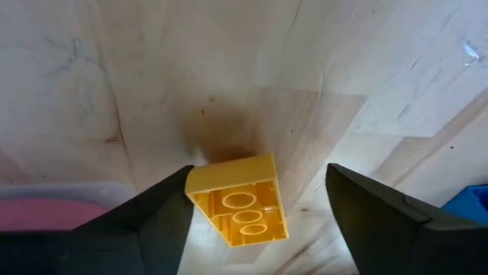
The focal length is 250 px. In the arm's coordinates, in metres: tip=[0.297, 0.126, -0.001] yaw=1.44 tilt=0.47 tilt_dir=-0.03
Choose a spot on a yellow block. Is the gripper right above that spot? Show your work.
Yellow block: at (238, 200)
Going straight down, the gripper lands at: (266, 178)
Offset right in the image: about -0.013 m
Offset up in the image: about 0.001 m
Image right, in the arm's axes = (cos(yaw), sin(yaw)) = (cos(1.44), sin(1.44)) = (0.130, 0.991)
Image up, in the arm's axes = (-sin(yaw), cos(yaw)) = (-0.991, 0.130)
Move = offset right * image right + offset up * image up = -0.013 * (0.130, 0.991) + 0.001 * (-0.991, 0.130) = (-0.003, -0.013) m
Goal = tip + move = (0.297, 0.126) + (-0.003, -0.013) = (0.294, 0.113) m
Length of the move = sqrt((-0.003)^2 + (-0.013)^2) = 0.013 m
Lined up (within 0.02 m)? 0.013 < 0.02, so yes
